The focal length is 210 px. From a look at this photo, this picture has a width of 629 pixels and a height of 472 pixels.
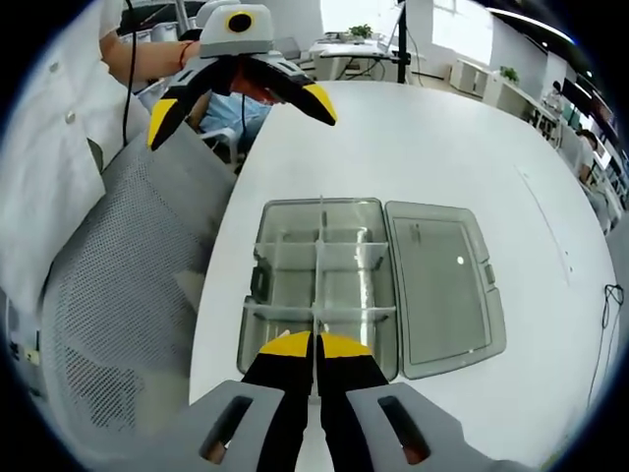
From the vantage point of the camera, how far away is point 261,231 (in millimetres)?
188

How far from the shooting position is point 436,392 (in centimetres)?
12.9

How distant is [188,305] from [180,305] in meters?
0.012

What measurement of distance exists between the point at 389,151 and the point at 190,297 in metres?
0.367

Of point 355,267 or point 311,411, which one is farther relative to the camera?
point 355,267

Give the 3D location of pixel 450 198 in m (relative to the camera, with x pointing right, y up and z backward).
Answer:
(0.191, 0.060, -0.245)

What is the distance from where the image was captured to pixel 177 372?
0.161 meters

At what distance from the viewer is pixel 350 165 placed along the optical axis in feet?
0.961

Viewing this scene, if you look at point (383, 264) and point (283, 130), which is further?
point (283, 130)

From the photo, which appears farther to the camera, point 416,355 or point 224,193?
point 224,193

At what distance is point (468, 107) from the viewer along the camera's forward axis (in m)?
0.444

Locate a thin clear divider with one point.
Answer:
[314,323]

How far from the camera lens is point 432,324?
14.5 cm

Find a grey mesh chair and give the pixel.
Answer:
[119, 296]

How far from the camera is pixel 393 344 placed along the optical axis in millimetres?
131

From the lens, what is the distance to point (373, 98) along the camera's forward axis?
445 millimetres

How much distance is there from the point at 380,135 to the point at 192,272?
38.2 cm

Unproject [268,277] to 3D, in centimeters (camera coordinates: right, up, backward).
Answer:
(-4.6, -3.7, -19.9)

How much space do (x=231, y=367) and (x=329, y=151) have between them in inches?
12.83
